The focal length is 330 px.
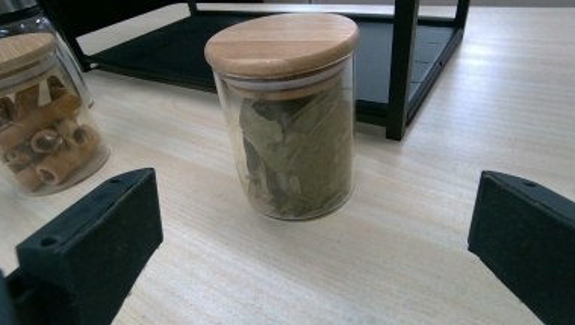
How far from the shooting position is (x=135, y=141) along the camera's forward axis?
0.257 metres

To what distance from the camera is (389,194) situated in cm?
18.3

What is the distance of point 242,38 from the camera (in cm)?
14.8

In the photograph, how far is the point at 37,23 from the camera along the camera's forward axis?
0.267 meters

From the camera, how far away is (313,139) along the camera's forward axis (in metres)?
0.148

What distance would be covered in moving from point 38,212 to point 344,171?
189mm

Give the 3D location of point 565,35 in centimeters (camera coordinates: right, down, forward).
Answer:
(27.9, -12.8, 33.2)

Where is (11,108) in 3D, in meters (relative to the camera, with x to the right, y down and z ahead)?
(-0.157, -0.031, 0.183)

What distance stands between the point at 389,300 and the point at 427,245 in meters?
0.035

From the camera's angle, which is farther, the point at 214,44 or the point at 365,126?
the point at 365,126

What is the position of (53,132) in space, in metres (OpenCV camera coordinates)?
(-0.145, -0.019, 0.201)

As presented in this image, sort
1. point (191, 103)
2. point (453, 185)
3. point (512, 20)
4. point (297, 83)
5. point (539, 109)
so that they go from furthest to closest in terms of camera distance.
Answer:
point (512, 20) → point (191, 103) → point (539, 109) → point (453, 185) → point (297, 83)

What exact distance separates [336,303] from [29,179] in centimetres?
20.2

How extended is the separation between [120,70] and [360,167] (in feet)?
1.025

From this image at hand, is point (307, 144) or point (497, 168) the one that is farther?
point (497, 168)

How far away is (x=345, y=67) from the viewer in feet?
0.456

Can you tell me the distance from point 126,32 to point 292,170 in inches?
20.32

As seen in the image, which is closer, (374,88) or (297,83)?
(297,83)

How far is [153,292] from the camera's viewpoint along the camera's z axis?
0.150 metres

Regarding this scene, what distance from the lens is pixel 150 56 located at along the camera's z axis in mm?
387

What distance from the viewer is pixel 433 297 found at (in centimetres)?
13.5

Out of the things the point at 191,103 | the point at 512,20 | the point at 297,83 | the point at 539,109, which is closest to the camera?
the point at 297,83

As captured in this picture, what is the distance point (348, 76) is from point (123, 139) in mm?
197
